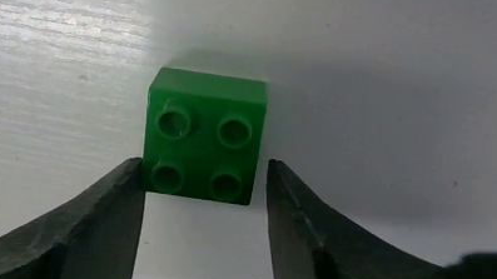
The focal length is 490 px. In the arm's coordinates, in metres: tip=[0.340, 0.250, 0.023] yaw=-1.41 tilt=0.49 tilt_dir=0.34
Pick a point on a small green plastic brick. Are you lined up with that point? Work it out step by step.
Small green plastic brick: pixel (204, 126)
Where the gripper would land: (203, 172)
Offset right in the image ~ 0.002 m
Offset up in the image ~ 0.021 m
Image right, in the arm's axes = (cos(yaw), sin(yaw)) = (cos(-1.41), sin(-1.41)) = (0.160, -0.987)
Image up, in the arm's axes = (-sin(yaw), cos(yaw)) = (0.987, 0.160)
Move = offset right * image right + offset up * image up = 0.002 * (0.160, -0.987) + 0.021 * (0.987, 0.160) = (0.021, 0.001) m
New position = tip + move = (0.340, 0.250) + (0.021, 0.001) = (0.361, 0.251) m
Length of the move = sqrt(0.021**2 + 0.001**2) = 0.021 m
Lined up (within 0.02 m)? 0.021 >= 0.02, so no
